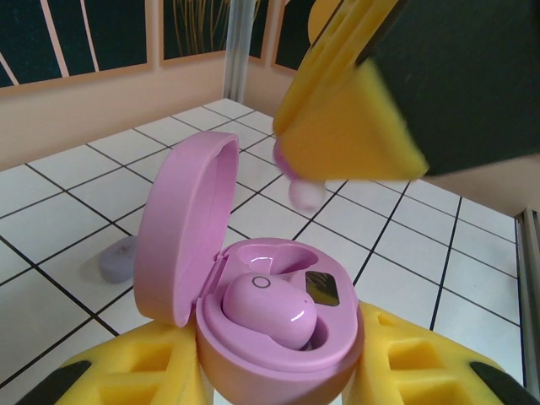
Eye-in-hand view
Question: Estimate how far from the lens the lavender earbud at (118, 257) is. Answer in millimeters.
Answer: 362

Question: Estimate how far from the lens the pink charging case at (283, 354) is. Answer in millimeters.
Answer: 64

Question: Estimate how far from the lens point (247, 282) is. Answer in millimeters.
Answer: 74

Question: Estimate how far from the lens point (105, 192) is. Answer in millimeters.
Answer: 483

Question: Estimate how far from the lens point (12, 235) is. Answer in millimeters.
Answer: 392

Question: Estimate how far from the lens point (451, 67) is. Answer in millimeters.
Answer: 72

